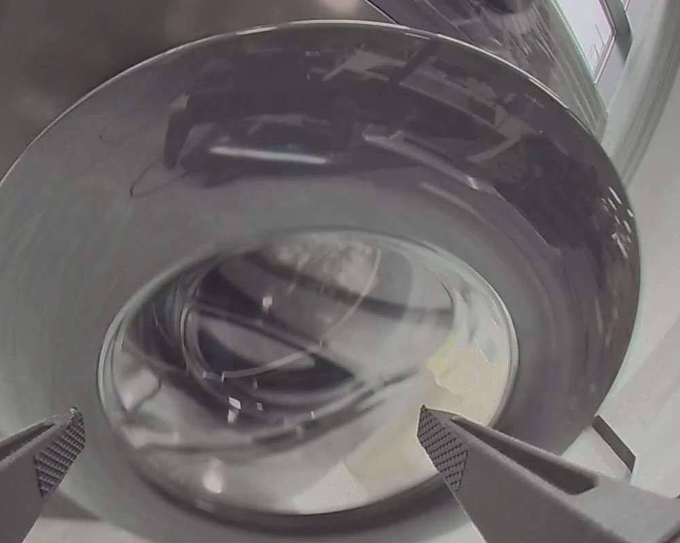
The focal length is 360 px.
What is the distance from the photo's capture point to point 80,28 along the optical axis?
110 millimetres

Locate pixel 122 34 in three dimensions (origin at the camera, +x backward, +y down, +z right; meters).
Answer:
(-0.122, -0.112, -0.095)

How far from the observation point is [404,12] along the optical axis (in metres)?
0.180

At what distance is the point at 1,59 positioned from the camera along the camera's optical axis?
0.317ft

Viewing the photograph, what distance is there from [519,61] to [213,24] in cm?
22.2

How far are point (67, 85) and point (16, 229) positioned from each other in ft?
0.254

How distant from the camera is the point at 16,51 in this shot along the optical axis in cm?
9.9

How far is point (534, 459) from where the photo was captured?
68 mm

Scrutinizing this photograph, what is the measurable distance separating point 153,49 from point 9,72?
7.3 cm

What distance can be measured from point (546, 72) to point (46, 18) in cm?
34.8

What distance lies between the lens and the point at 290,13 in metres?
0.155

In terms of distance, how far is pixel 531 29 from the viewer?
231 millimetres

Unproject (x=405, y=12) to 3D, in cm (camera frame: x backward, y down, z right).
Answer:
(-18.0, -14.8, 4.6)

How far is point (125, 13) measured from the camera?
117mm
